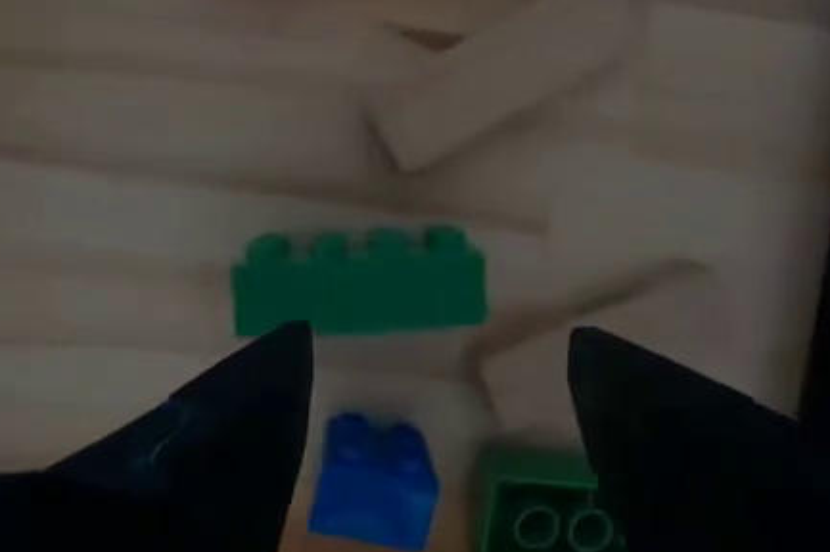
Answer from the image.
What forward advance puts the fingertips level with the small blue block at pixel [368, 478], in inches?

Around 1.4 in to go.

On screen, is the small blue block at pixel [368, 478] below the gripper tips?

Yes.

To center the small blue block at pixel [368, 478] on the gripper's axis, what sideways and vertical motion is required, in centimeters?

It's 1.6 cm left and 6.2 cm down in the gripper's frame.

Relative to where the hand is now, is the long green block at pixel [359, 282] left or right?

Left for the long green block at pixel [359, 282].

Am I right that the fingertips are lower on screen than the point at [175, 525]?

No.

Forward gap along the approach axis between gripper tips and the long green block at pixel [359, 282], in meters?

About 0.048 m along the axis.

